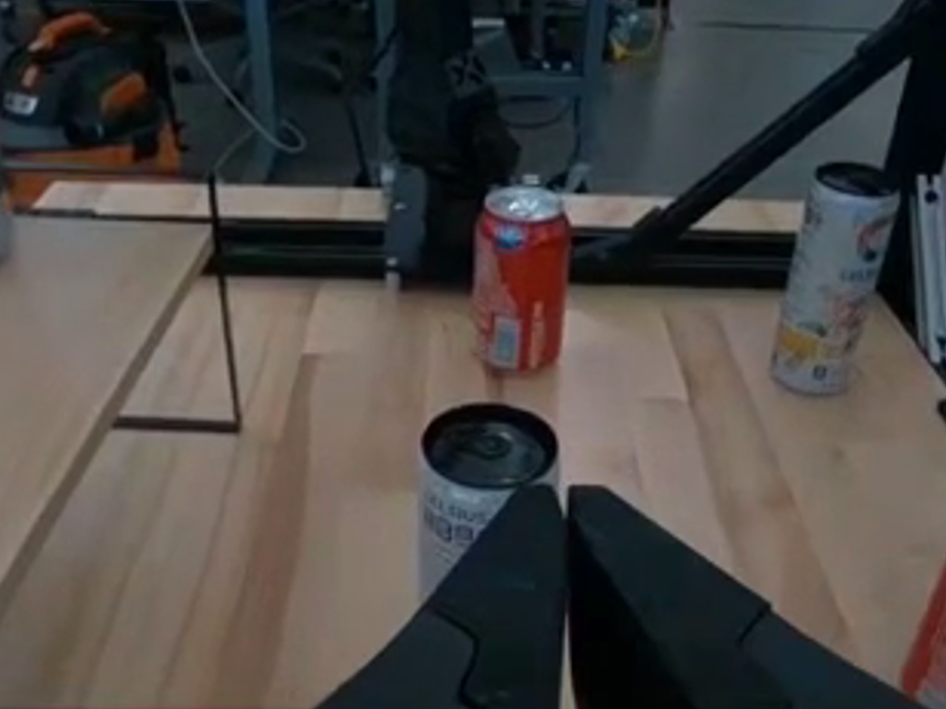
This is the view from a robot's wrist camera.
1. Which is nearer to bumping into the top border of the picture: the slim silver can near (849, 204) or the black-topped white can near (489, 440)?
the slim silver can
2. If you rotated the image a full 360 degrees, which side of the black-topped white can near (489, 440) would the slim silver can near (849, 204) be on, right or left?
right
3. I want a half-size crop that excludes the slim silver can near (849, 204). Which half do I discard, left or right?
right
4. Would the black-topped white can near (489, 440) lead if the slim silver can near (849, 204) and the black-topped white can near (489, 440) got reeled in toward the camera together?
yes
